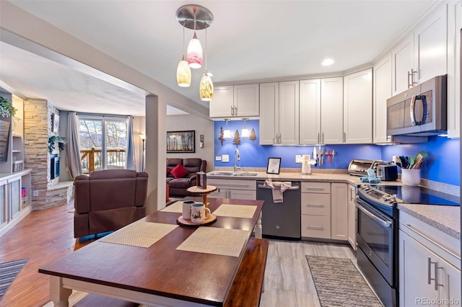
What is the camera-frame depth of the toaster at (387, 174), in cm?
258.8
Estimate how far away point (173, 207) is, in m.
1.76
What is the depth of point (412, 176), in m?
2.25
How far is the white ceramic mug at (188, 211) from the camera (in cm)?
143.8
